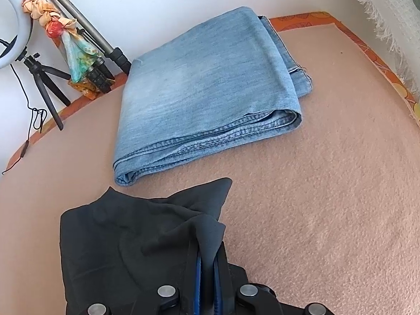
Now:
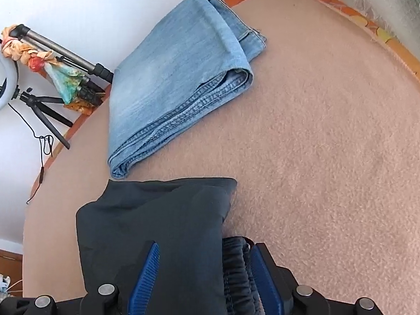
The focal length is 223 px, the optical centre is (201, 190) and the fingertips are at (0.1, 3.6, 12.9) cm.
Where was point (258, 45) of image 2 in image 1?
[305, 86]
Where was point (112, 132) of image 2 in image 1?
[124, 131]
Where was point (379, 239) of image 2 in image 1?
[382, 303]
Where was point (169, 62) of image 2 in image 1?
[205, 73]
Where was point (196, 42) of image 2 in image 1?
[241, 61]
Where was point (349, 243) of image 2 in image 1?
[358, 304]
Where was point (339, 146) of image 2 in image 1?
[367, 215]
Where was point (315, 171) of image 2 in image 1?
[342, 234]
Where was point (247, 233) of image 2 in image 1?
[267, 282]
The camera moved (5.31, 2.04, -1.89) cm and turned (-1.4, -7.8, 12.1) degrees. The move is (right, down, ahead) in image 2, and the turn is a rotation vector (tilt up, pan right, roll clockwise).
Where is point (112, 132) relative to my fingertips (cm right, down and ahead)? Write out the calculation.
Match in image 1: (124, 131)
Lens distortion: too large to triangulate
Estimated depth ≈ 29.9 cm
Right of the camera ≈ -13.0 cm
Down from the camera ≈ -8.4 cm
Offset = (right, down, depth) − fingertips = (-13.0, -8.4, 29.9) − (0.1, 3.6, 12.9) = (-13.1, -12.0, 17.0) cm
Is that point where the fingertips would close? no
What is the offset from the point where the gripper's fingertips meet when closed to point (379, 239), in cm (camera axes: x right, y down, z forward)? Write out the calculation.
Match in image 1: (382, 303)
Lens distortion: too large to triangulate
Estimated depth ≈ 11.5 cm
Right of the camera ≈ 12.2 cm
Down from the camera ≈ 3.4 cm
Offset = (right, down, depth) − fingertips = (12.2, 3.4, 11.5) − (0.1, 3.6, 12.9) = (12.1, -0.2, -1.4) cm
Is that point where the fingertips would close? no
